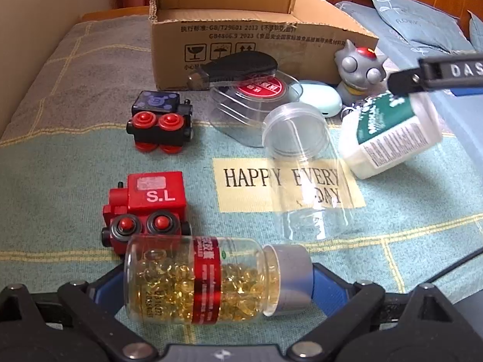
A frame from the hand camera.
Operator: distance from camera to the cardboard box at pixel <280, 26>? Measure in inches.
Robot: Approximately 9.4 in.
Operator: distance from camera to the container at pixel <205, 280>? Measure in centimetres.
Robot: Approximately 12.0 cm.
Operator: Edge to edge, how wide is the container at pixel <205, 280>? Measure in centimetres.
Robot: Approximately 4.0 cm.
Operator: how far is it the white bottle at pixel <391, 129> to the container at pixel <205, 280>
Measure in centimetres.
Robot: Approximately 17.3 cm.
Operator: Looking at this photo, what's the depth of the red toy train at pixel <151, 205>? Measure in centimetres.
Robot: Approximately 16.7 cm.
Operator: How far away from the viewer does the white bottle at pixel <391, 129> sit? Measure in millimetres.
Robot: Approximately 185 mm.
